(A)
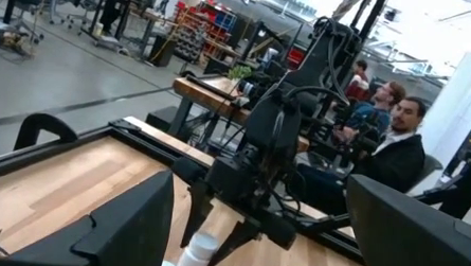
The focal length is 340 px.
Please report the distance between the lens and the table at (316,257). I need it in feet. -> 2.2
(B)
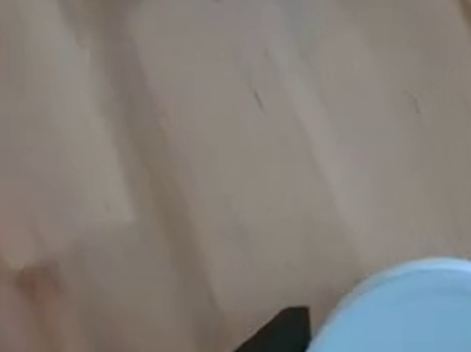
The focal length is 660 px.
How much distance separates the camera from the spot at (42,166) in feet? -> 0.6
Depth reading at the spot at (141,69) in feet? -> 0.6
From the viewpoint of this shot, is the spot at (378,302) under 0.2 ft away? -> No
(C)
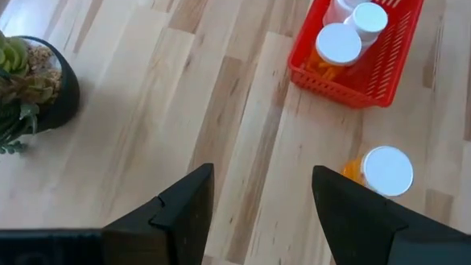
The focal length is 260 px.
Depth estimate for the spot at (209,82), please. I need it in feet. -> 1.1
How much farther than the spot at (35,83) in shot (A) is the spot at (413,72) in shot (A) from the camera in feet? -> 4.0
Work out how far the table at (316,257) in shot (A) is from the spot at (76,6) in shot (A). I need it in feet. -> 17.5
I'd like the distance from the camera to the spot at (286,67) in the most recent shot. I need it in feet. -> 1.1
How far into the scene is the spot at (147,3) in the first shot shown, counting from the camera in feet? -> 15.9
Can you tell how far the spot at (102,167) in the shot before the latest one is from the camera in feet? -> 0.6
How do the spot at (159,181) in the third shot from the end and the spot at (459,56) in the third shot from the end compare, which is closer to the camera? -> spot at (159,181) in the third shot from the end
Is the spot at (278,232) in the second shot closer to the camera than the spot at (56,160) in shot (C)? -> Yes
